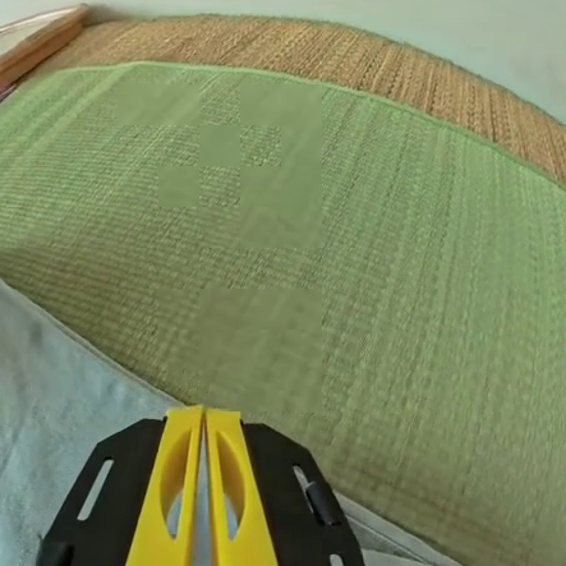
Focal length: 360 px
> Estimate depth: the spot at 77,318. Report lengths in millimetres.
293 millimetres
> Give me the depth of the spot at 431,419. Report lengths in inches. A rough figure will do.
10 inches
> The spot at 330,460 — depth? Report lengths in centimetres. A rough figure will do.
24 centimetres
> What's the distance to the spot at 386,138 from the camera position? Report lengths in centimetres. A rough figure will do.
48 centimetres
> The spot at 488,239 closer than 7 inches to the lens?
nope
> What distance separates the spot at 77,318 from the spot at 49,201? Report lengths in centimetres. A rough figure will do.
19 centimetres
